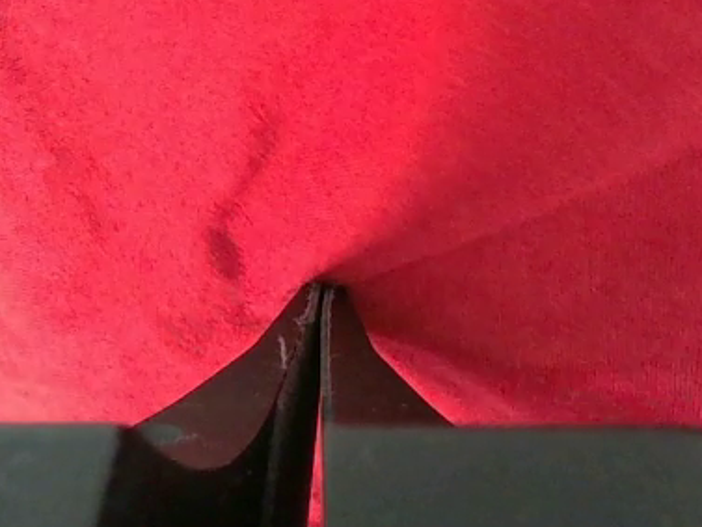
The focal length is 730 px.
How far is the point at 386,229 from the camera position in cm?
12.8

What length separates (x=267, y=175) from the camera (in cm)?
13.1

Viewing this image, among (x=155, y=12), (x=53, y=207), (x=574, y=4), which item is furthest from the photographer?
(x=53, y=207)

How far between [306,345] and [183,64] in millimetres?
53

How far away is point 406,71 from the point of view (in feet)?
0.369

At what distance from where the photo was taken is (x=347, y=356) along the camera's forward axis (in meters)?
0.106

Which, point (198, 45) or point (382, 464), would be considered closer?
point (382, 464)

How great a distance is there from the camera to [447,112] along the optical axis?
0.113 metres

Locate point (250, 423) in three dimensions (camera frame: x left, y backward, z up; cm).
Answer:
(1.1, -8.1, -1.7)

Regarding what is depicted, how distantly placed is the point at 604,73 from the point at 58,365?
0.139 meters

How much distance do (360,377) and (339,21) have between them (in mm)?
55

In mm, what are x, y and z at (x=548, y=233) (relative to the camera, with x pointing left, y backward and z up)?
(-33, -121, 5)

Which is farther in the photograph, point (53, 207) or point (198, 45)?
point (53, 207)

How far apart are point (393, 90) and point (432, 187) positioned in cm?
1.7

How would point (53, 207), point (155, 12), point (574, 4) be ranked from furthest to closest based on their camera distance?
1. point (53, 207)
2. point (155, 12)
3. point (574, 4)

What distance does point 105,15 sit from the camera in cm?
12.5

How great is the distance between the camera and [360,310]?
0.140m

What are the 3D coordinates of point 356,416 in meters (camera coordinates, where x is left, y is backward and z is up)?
(-0.001, -0.084, -0.017)

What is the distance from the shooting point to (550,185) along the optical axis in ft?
0.376

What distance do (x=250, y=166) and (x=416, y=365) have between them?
0.049 metres

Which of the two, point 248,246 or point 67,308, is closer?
point 248,246

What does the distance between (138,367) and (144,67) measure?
0.071 metres

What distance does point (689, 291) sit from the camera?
117 mm
